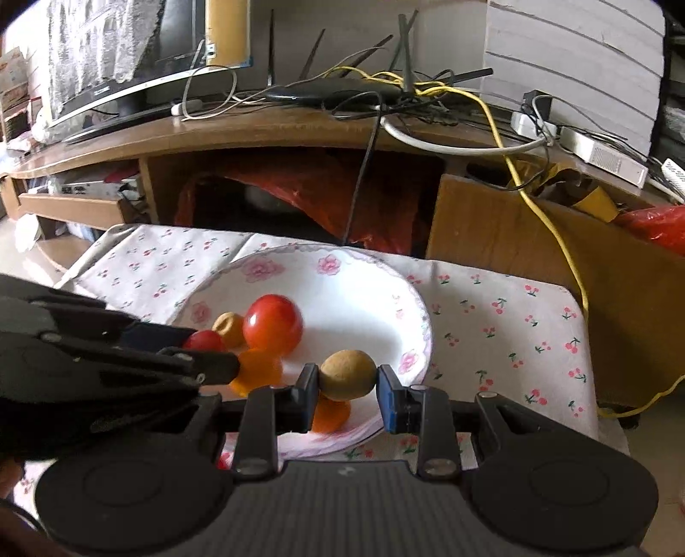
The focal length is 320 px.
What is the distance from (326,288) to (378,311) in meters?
0.050

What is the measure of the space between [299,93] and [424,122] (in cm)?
18.5

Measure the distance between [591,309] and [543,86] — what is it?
0.440 m

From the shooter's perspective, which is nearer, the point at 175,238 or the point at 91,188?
the point at 175,238

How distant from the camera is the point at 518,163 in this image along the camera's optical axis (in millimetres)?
242

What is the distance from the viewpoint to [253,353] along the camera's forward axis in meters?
0.184

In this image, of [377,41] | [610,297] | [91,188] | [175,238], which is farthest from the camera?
[377,41]

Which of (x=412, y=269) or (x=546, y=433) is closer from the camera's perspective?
(x=546, y=433)

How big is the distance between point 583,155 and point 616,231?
175mm

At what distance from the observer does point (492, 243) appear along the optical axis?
0.270m

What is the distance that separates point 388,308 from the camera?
234mm

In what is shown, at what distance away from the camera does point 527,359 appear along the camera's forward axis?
0.693 ft

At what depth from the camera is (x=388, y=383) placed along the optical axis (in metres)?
0.111

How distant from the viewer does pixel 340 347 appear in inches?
8.81

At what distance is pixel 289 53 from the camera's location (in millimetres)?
533

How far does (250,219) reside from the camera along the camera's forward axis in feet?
1.462

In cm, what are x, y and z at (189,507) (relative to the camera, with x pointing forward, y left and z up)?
(4.0, 2.6, -3.6)

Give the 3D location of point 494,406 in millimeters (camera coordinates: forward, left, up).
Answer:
(79, -42, -31)

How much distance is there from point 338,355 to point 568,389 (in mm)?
179

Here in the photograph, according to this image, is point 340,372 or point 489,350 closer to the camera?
point 340,372

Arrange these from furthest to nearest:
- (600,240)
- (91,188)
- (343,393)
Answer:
1. (91,188)
2. (600,240)
3. (343,393)

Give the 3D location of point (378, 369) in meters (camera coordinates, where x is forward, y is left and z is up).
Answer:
(0.137, -0.014, -0.031)

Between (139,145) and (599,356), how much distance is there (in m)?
0.628
